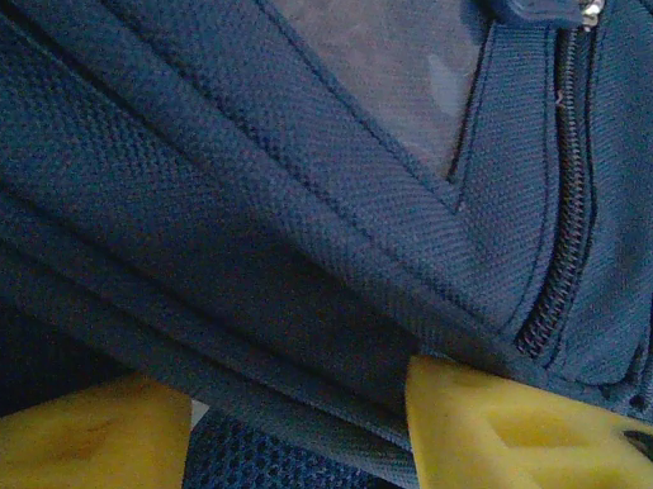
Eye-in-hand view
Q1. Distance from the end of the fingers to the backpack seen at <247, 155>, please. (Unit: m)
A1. About 0.047m.

